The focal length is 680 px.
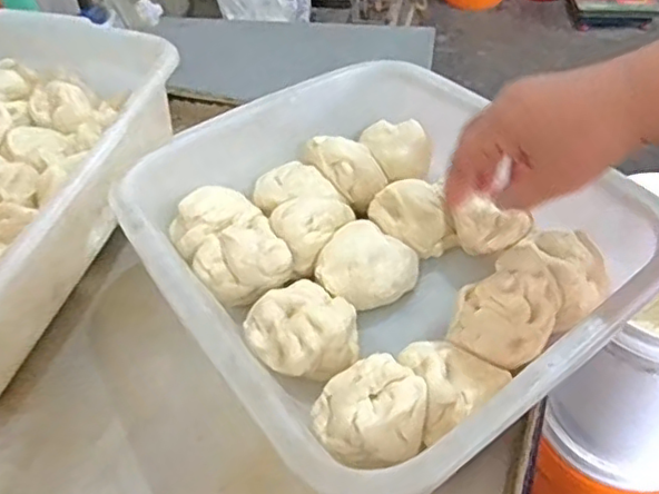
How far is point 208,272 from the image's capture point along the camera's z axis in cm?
49.2

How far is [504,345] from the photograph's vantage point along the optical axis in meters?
0.394

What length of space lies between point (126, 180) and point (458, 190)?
0.779 feet

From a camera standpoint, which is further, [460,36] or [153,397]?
[460,36]

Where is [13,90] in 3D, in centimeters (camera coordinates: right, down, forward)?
(-26.6, -13.6, 65.3)

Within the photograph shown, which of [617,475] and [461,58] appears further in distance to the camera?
[461,58]

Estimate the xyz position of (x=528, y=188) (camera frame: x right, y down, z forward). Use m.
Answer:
(0.112, -0.033, 0.367)

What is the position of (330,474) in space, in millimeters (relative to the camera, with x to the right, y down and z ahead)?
(2, 103, 313)

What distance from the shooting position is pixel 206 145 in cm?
54.3

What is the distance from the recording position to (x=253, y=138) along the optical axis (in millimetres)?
561

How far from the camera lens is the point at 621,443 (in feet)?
3.150

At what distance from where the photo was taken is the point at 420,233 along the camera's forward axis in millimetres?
497

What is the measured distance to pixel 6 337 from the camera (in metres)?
0.470

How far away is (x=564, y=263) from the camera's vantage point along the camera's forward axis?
16.32 inches

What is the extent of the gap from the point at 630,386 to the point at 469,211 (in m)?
0.633

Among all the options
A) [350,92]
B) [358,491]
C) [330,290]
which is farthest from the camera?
[350,92]

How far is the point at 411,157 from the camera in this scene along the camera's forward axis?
54.5cm

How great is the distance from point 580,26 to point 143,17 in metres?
2.017

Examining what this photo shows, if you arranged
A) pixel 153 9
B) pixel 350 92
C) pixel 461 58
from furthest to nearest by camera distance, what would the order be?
1. pixel 461 58
2. pixel 153 9
3. pixel 350 92

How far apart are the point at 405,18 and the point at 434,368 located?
2191 millimetres

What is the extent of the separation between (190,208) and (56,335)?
13.1 cm

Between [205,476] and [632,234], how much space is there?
0.988 ft

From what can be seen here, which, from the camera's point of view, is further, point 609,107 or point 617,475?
point 617,475
